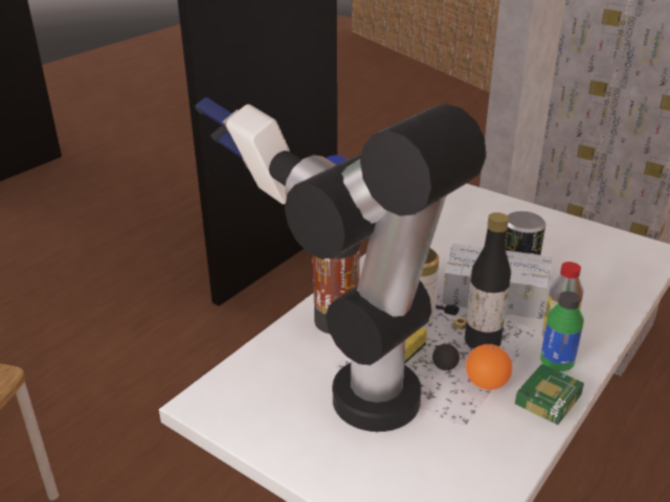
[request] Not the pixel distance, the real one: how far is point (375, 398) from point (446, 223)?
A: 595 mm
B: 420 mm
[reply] A: 595 mm
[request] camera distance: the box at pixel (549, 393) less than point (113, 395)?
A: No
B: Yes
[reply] B: Yes
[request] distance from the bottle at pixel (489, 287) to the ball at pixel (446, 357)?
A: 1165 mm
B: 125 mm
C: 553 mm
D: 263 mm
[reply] B: 125 mm
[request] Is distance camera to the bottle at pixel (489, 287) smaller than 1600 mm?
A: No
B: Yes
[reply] B: Yes
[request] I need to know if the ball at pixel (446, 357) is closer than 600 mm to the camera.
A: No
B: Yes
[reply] A: No
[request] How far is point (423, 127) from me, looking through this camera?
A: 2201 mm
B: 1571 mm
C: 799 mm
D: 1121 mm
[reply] C: 799 mm
